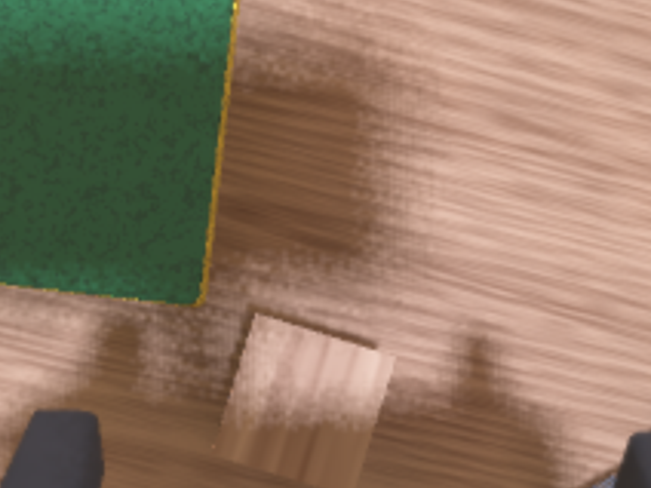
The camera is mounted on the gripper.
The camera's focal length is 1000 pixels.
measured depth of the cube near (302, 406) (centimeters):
21.5
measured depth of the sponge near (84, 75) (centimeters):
21.4
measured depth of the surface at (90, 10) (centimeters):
21.5
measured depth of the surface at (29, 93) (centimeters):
21.3
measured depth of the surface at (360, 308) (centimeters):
25.0
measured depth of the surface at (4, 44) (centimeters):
21.3
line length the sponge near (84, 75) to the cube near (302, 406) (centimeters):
8.5
